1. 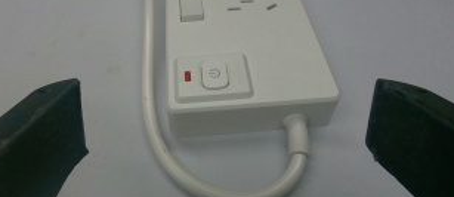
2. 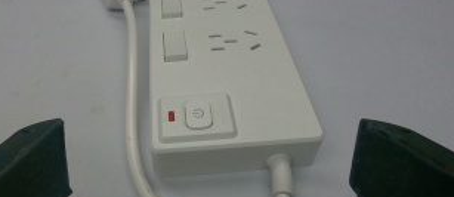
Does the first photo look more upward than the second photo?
no

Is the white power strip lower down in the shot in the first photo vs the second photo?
no

